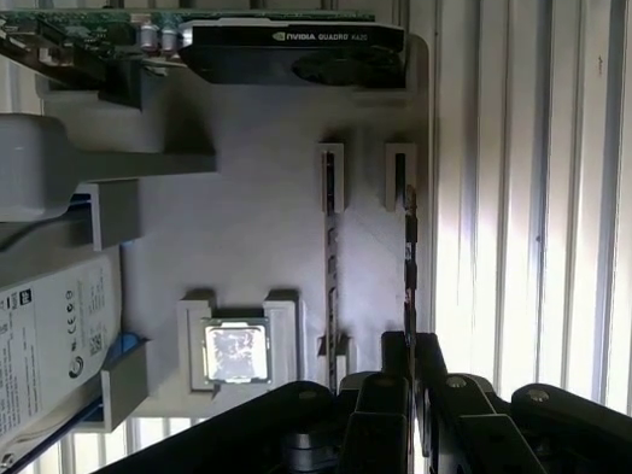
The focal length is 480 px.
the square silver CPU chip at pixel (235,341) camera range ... 26 centimeters
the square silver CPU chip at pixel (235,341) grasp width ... 3 centimeters
